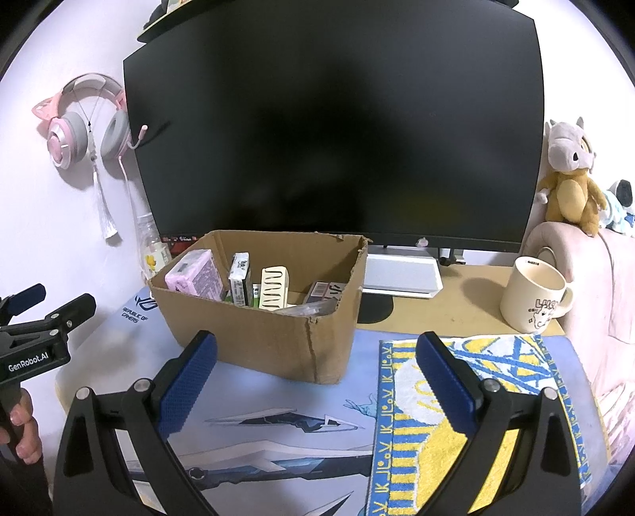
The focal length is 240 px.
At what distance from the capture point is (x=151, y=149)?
11.35 inches

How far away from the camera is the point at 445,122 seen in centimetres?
21.3

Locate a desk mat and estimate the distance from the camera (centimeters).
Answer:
(277, 401), 21.8 centimeters

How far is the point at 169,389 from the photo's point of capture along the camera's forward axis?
0.061m

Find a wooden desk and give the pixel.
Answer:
(457, 314)

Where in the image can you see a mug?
[534,298]

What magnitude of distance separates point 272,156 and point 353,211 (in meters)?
0.122

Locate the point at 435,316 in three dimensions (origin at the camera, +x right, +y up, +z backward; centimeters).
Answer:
(16.9, -7.5, -31.1)

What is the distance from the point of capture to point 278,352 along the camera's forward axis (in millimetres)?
211

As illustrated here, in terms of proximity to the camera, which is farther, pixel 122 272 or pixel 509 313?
pixel 122 272

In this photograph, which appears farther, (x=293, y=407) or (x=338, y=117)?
(x=338, y=117)

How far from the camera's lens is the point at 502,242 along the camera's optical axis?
0.272m

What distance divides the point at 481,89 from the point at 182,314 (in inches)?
16.43

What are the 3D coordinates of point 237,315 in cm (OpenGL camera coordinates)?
(-6.6, -4.4, -19.7)

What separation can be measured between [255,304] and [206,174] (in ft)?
0.634

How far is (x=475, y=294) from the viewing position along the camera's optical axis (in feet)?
1.120

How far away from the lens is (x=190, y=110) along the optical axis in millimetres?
250

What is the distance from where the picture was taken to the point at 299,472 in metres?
0.149

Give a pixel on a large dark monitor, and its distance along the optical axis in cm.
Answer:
[333,127], 24.5 cm

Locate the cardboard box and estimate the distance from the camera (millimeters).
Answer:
(269,337), 201 millimeters

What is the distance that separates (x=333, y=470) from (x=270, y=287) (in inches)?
8.32

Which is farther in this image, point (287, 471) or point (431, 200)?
point (431, 200)
